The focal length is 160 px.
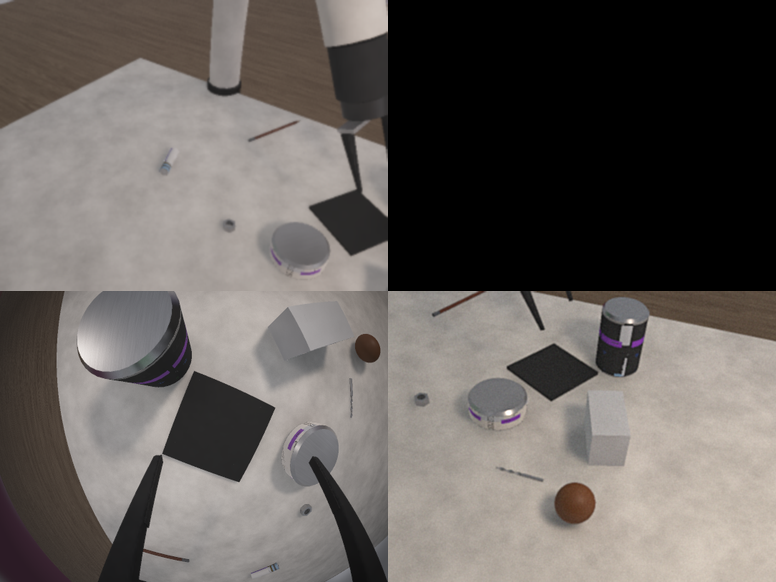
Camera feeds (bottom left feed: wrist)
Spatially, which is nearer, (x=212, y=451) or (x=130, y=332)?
(x=130, y=332)

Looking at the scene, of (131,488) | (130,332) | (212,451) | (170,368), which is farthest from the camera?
(131,488)

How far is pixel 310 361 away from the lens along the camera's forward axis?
0.164m

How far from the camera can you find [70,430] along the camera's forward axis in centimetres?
20.8

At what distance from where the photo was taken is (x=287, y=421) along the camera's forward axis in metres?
0.187

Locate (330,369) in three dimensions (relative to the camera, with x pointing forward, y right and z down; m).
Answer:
(0.163, 0.200, -0.097)

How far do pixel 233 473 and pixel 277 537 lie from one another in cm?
18.3

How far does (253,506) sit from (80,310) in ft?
1.372

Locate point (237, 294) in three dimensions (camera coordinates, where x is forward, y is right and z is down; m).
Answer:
(0.149, 0.055, -0.186)

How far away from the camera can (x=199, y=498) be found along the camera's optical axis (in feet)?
0.721

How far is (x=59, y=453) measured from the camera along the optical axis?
4.251ft

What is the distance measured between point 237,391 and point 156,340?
0.410 feet

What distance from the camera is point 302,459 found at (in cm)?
16.2

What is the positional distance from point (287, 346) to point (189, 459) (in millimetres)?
181

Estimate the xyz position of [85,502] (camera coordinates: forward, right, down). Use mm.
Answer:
(1419, -1199, 738)

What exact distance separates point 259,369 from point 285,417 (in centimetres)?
7.0

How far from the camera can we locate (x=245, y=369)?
17.5 cm

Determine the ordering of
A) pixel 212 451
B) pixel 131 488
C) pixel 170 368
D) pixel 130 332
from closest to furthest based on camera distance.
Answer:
pixel 130 332, pixel 170 368, pixel 212 451, pixel 131 488

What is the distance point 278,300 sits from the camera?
0.146 metres

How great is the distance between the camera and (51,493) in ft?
4.791

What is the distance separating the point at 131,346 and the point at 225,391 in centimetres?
12.4

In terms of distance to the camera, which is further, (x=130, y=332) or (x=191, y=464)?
(x=191, y=464)

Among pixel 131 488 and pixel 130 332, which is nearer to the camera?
pixel 130 332
